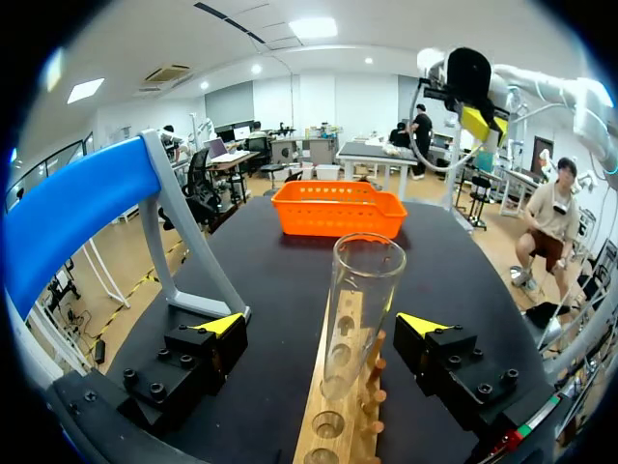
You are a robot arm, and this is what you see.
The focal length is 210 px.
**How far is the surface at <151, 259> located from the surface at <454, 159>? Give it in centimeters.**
~352.1 centimeters.

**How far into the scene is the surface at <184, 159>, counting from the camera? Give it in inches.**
~102.5 inches.

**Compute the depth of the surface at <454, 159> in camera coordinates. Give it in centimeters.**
~181.0 centimeters.

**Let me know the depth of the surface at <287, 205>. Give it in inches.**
~16.5 inches.

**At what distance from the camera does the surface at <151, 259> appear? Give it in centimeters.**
~166.1 centimeters.

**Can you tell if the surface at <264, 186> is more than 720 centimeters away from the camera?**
No.

